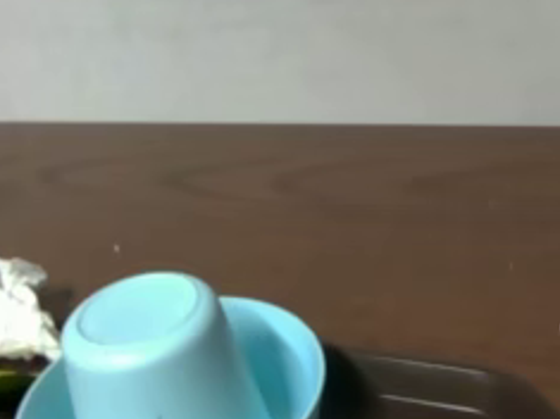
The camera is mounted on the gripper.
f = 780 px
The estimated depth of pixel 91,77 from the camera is 28.5 inches.
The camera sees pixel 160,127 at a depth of 28.1 inches.
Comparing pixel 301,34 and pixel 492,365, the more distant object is pixel 301,34.
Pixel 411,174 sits 21.8 inches from the camera.
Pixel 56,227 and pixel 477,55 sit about 13.1 inches from each other.
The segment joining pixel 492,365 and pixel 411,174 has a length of 8.5 inches.
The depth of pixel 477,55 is 23.1 inches.
